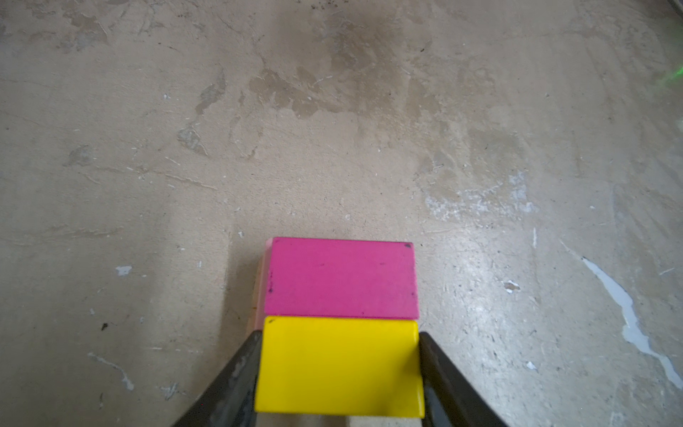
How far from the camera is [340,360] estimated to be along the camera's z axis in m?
0.087

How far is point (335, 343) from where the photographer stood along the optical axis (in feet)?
0.290

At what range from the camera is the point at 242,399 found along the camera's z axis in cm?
7.6

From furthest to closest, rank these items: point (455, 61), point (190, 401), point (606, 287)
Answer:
1. point (455, 61)
2. point (606, 287)
3. point (190, 401)

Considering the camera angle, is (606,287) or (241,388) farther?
(606,287)

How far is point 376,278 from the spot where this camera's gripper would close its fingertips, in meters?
0.030

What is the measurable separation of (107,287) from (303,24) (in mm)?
231

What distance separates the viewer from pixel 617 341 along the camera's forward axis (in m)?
0.134

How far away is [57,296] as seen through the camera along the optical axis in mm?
131

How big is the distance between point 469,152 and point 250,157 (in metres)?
0.155

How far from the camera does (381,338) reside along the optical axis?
0.293 ft

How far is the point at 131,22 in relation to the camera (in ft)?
0.674

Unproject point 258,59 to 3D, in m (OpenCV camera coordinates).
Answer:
(-0.066, -0.115, 0.195)

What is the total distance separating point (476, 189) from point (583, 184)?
79 millimetres

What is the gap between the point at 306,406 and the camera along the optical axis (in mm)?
82

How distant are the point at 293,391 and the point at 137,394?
0.308ft

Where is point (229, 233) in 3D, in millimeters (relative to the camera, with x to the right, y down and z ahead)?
(-68, 13, 146)

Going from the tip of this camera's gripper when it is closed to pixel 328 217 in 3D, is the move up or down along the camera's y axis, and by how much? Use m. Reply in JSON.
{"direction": "up", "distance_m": 0.047}

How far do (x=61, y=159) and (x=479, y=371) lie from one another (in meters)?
0.285

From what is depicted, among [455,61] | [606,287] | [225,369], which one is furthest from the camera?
[455,61]

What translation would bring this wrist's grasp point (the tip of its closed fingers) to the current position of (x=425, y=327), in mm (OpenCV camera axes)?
(48, 9, 38)

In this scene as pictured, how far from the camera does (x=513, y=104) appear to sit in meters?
0.190

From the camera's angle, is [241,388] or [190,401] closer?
[241,388]

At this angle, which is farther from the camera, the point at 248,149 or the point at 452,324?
the point at 248,149

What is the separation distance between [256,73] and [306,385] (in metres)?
0.199

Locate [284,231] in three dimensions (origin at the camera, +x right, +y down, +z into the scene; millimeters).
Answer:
(-35, 12, 148)

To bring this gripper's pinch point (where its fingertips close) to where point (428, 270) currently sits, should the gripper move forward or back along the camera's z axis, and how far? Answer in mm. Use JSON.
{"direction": "forward", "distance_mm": 49}
